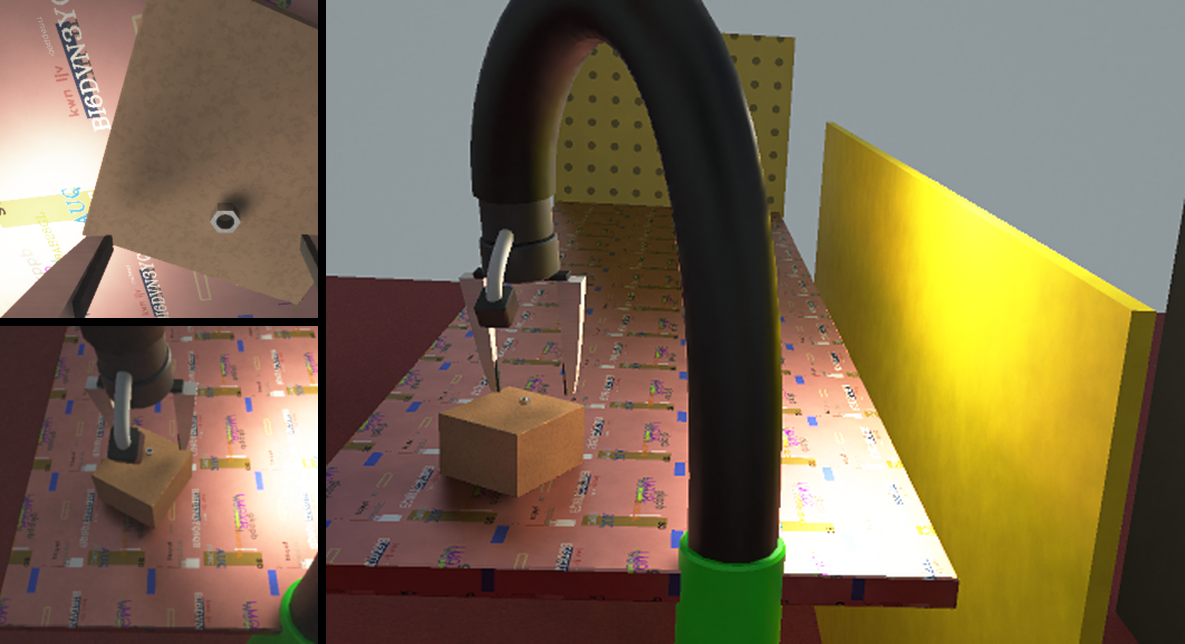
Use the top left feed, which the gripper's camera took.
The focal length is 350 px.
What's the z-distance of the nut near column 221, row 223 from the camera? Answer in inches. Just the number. 5.0
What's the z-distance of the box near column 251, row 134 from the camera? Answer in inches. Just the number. 4.4
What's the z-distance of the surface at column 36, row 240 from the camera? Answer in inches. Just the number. 9.3
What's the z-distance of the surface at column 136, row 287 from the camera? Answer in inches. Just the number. 9.5
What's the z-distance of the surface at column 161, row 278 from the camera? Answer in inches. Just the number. 9.2
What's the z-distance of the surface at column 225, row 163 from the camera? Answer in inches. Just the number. 4.7
